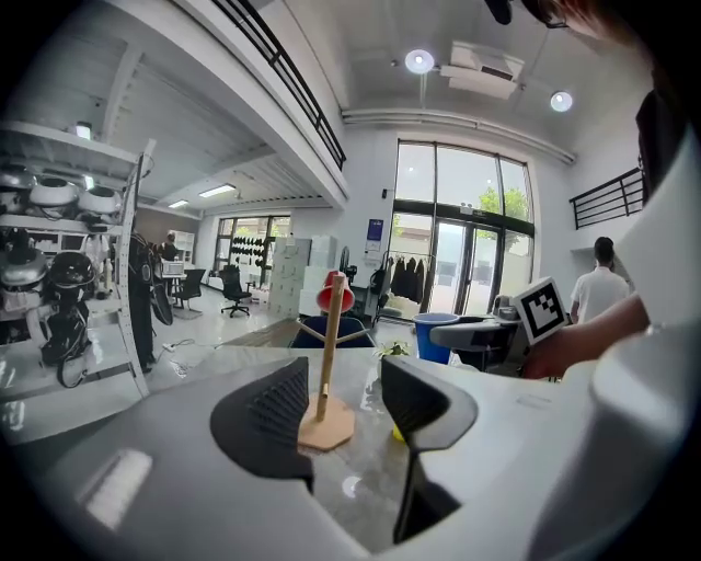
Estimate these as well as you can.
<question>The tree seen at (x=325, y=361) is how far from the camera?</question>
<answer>About 29 cm</answer>
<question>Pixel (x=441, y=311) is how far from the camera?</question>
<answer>About 332 cm</answer>
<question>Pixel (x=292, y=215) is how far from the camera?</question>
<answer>About 393 cm</answer>
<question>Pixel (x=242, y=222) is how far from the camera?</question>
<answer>About 466 cm</answer>
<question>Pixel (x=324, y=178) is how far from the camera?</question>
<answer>About 245 cm</answer>
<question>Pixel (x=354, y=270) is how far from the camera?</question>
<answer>About 277 cm</answer>
